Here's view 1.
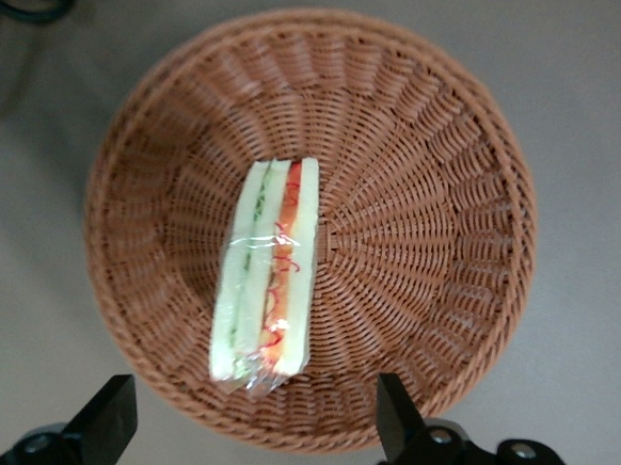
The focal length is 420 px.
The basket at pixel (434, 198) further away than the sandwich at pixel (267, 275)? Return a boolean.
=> True
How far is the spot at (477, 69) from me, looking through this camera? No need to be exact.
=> About 302 millimeters from the camera.
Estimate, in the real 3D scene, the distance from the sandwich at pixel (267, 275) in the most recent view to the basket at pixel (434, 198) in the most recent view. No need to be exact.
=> ~140 millimeters
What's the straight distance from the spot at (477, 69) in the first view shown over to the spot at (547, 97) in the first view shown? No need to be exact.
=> Approximately 56 millimeters.
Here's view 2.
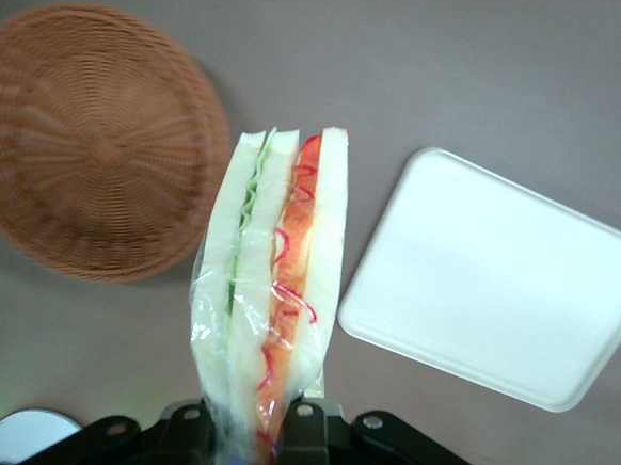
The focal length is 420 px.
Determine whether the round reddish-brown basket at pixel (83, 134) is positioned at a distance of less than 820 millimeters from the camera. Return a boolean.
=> True
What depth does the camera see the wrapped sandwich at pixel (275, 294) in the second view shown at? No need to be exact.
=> I'd say 134 millimeters.
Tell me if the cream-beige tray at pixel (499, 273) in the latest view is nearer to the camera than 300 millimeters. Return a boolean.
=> False
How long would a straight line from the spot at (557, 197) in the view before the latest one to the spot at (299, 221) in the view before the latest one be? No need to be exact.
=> It comes to 205 millimeters.
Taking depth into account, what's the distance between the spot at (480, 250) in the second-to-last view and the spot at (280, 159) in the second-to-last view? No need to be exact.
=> About 154 millimeters, straight-line.
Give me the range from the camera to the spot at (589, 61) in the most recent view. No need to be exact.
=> Approximately 490 millimeters.
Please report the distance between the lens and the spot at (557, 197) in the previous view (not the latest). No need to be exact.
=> Estimated at 314 millimeters.
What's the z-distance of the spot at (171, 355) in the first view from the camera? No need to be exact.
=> Roughly 298 millimeters from the viewpoint.
